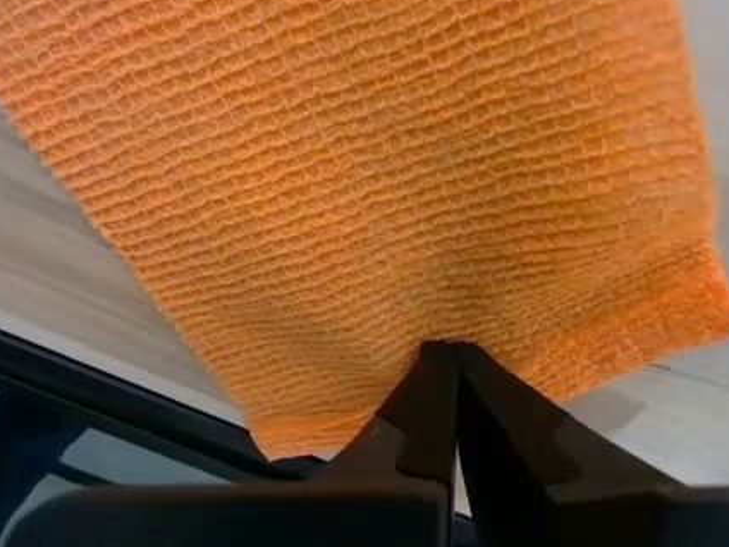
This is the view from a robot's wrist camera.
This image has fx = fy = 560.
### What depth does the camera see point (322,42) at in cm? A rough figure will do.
7 cm

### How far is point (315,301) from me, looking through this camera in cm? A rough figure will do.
9 cm

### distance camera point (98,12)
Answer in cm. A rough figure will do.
7 cm

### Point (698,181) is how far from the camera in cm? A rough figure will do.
7 cm

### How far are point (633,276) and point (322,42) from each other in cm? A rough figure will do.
6 cm

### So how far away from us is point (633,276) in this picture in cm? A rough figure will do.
9 cm

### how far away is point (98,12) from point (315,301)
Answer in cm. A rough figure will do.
5 cm

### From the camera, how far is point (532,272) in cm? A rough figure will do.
9 cm

